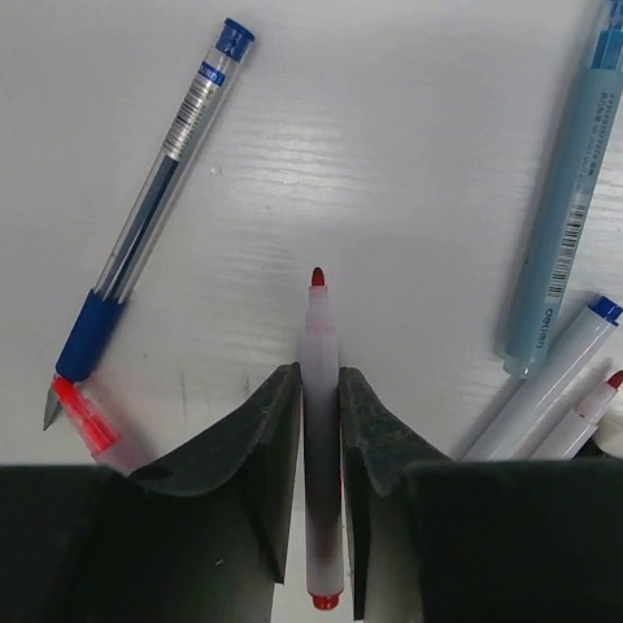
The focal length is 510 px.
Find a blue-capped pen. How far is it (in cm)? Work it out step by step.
Location: (592, 110)
Endpoints: (549, 180), (591, 192)
Apparent size = √((591 − 549)² + (192 − 180)²) = 44 px
Physical size ≈ 1.1 cm
Distance from the camera = focal length × physical size / apparent size = 510 × 1.1 / 44 = 12.8 cm
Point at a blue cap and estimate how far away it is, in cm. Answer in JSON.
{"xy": [235, 39], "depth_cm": 12.4}
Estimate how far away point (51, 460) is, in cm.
17.4
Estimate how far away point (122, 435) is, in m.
0.17
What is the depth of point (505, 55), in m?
0.12
